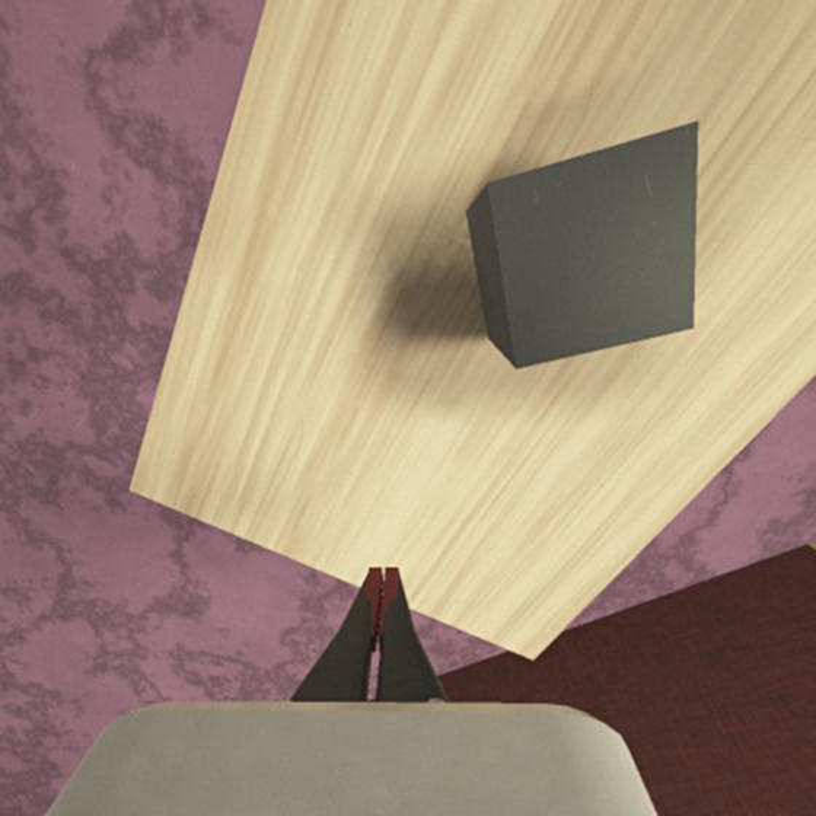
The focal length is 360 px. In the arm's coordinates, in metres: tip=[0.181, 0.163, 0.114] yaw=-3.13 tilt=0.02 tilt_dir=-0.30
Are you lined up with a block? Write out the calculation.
Block: pixel (589, 249)
Where the gripper would land: (397, 464)
Gap right in the image ≈ 0.069 m
Gap up in the image ≈ 0.114 m
Image right, in the arm's axes = (cos(yaw), sin(yaw)) = (cos(-3.13), sin(-3.13)) = (-1.000, -0.012)
Image up, in the arm's axes = (-sin(yaw), cos(yaw)) = (0.012, -1.000)
Move = gap right × image right + gap up × image up = 0.069 × (-1.000, -0.012) + 0.114 × (0.012, -1.000) = (-0.068, -0.115) m
Goal = tip + move = (0.181, 0.163) + (-0.068, -0.115) = (0.113, 0.048) m
Distance to move = √((-0.068)² + (-0.115)²) = 0.134 m
Lined up (within 0.02 m)? 0.134 ≥ 0.02, so no
